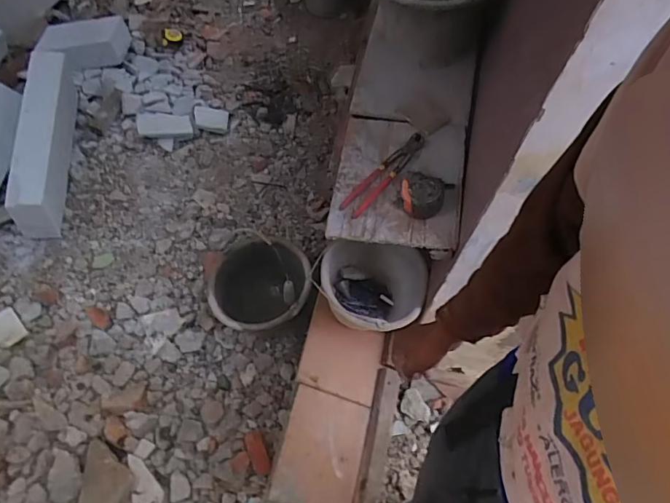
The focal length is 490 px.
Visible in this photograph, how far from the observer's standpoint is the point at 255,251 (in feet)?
4.919

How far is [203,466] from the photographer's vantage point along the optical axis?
136.2 cm

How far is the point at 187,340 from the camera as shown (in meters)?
1.543

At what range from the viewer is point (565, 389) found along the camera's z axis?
323mm

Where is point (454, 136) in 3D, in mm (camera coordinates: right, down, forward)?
(249, -240, 1032)

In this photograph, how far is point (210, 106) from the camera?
2.087 meters

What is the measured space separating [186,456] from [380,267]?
0.754 m

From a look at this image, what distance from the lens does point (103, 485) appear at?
131.9 cm

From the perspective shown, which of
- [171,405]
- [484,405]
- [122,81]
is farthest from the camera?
[122,81]

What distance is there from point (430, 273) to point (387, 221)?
222mm

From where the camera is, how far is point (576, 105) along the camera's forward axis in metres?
0.563

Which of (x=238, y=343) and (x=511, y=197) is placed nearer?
(x=511, y=197)

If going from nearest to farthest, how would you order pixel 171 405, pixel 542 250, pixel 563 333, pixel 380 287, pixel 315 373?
pixel 563 333 < pixel 542 250 < pixel 315 373 < pixel 380 287 < pixel 171 405

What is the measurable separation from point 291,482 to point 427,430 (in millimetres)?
513

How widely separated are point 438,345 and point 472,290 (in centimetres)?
11.3

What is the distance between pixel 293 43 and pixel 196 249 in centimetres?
128.7

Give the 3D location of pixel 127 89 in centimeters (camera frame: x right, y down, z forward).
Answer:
(-86.5, -67.2, 204.9)

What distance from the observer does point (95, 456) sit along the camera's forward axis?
1353 mm

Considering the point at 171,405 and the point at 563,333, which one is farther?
the point at 171,405

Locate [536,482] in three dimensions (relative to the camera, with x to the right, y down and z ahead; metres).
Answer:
(0.144, 0.165, 0.352)

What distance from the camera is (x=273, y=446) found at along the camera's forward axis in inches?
53.77

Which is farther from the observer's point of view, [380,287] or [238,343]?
[238,343]

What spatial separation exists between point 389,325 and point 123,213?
119.2cm
